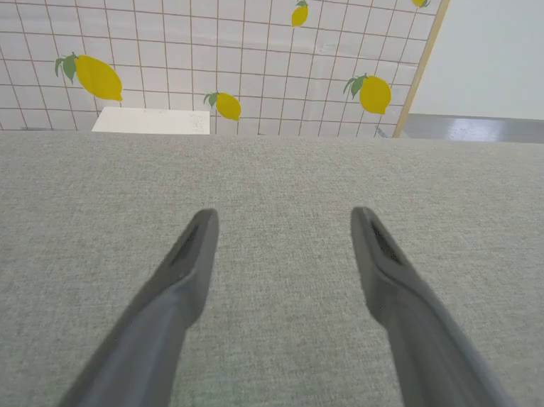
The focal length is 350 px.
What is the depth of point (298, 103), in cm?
77.4
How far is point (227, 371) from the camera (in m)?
0.121
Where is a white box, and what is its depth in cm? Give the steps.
Position in the image: (151, 121)
Endpoints: (96, 119), (210, 123)
Span in the image = √((210 − 96)² + (123 − 119)²) = 114 px
Real span ≈ 22.3 cm
Depth = focal length × real span ÷ span in the image = 350 × 22.3 ÷ 114 = 68.5 cm
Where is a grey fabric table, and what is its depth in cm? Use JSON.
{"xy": [272, 179], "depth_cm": 22.1}
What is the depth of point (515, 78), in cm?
101.2
